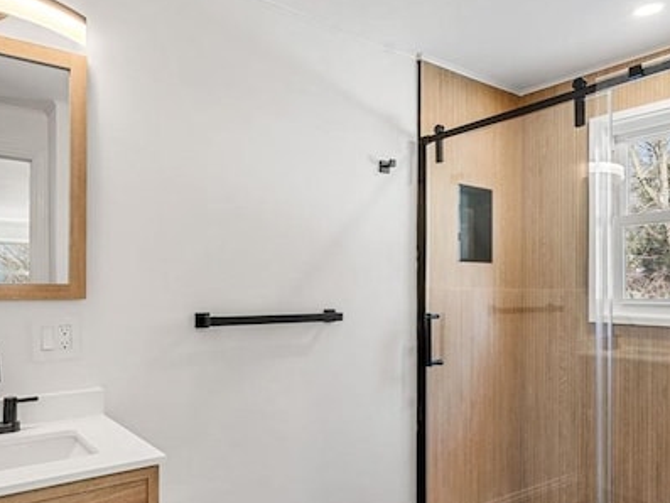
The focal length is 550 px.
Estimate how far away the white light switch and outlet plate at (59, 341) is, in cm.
167.0
